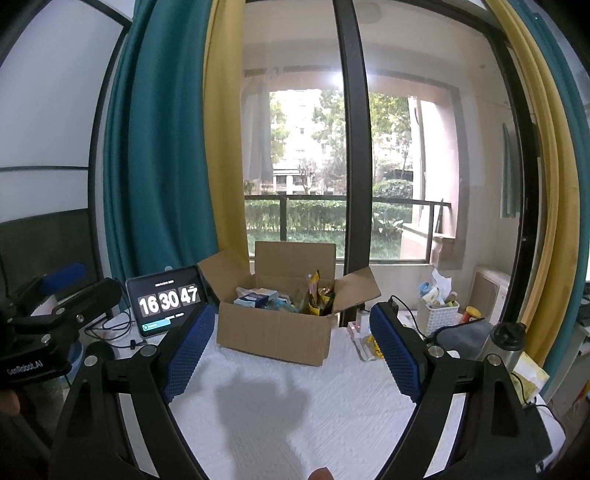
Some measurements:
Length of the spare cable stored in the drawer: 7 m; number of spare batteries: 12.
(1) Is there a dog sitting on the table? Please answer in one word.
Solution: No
(2) I'd like to know which is nearer the camera: the spot at (386, 321) or the spot at (234, 116). Use a full sentence.
Solution: The spot at (386, 321) and the spot at (234, 116) differ in depth, and the closer of them is the spot at (386, 321).
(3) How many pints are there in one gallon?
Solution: Eight pints
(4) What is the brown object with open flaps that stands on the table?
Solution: It is an open cardboard box containing assorted small items.
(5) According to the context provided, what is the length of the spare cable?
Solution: 7 m
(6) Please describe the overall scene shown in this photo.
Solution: The photo shows an indoor table with a white surface, placed in front of a large dark-framed glass door or window with coloured curtains on both sides. Several items rest on the table, and black gripper hardware is visible in the foreground. Green foliage can be seen outside beyond a railing.
(7) Q: distance between the spot at (468, 198) and the spot at (159, 369)? Use cm. Use a full sentence.
Solution: In the real scene, the spot at (468, 198) and the spot at (159, 369) are separated by 227.5 cm, point to point.
(8) Find the distance between the tablet clock at (168, 299) and the camera. Use cm. Use a full sentence.
Solution: The camera depth at the tablet clock at (168, 299) is 58.4 cm.
